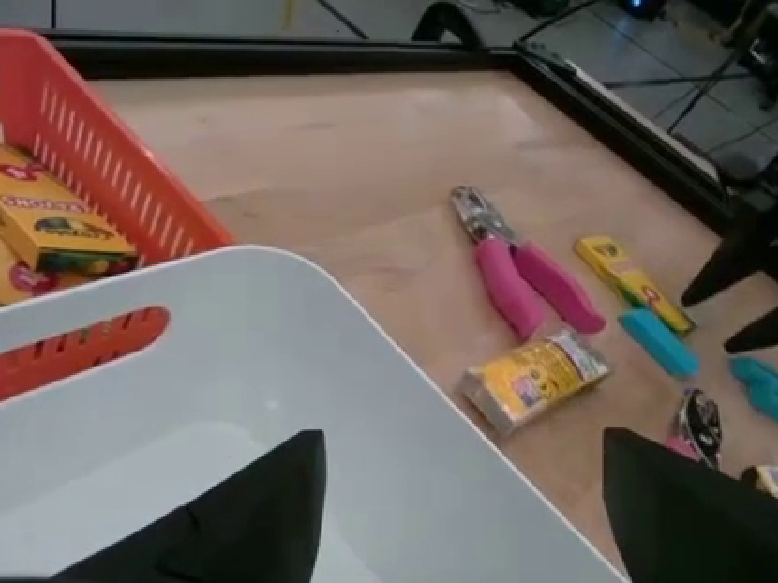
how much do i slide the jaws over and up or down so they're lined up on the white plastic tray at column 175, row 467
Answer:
9.1 cm left and 5.8 cm down should do it.
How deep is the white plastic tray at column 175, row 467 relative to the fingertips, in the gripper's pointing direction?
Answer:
Still 8.7 cm.
